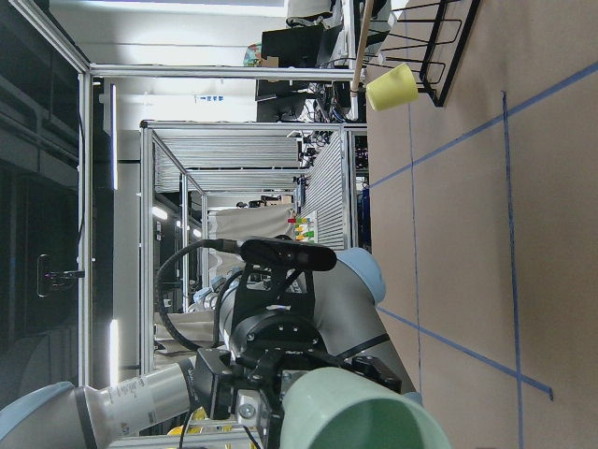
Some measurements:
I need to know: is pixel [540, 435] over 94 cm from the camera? No.
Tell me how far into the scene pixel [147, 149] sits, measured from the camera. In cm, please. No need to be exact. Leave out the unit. 205
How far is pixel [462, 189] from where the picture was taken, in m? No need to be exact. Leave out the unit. 0.82
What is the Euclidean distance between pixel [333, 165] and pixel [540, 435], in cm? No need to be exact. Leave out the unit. 182
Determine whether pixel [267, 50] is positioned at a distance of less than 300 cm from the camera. Yes.
